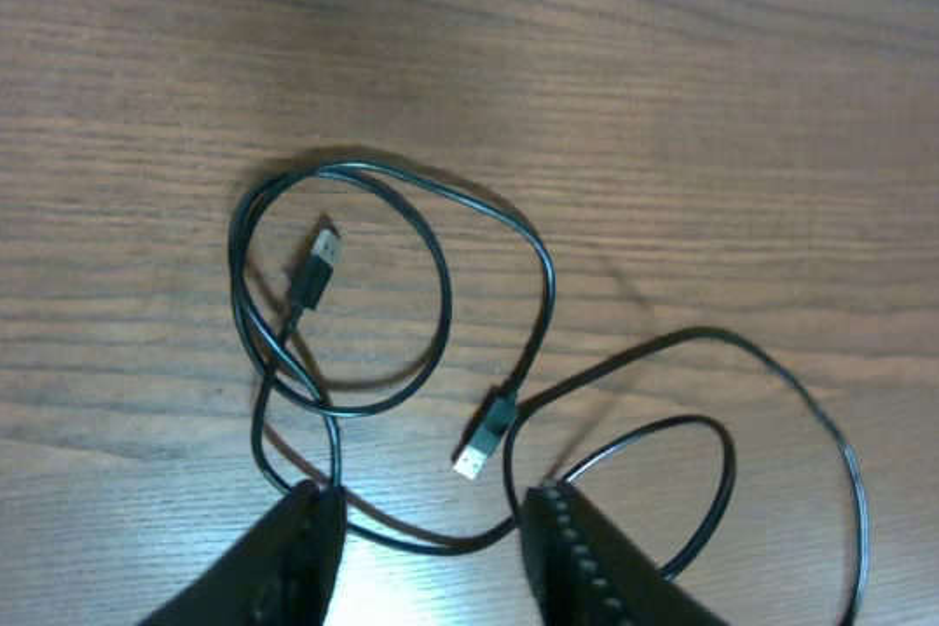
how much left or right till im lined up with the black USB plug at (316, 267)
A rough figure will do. left by 2 inches
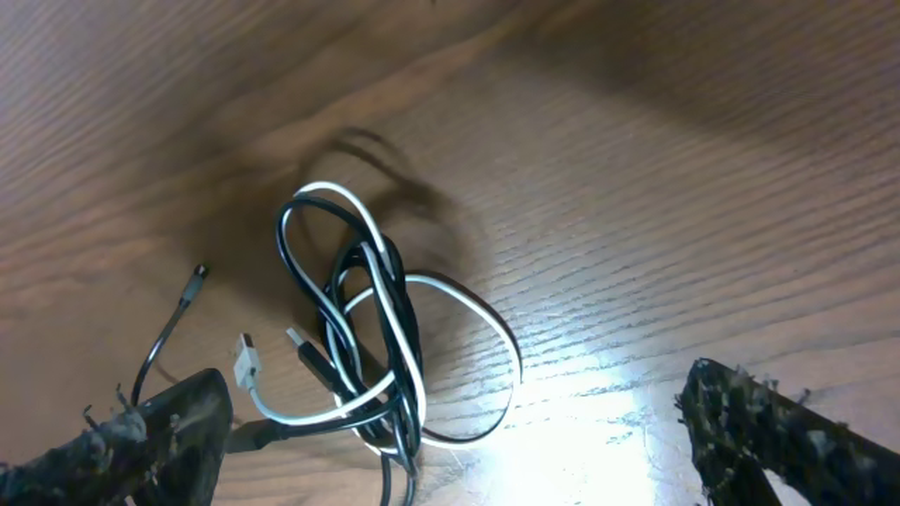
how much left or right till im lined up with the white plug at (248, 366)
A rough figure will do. left by 5 inches
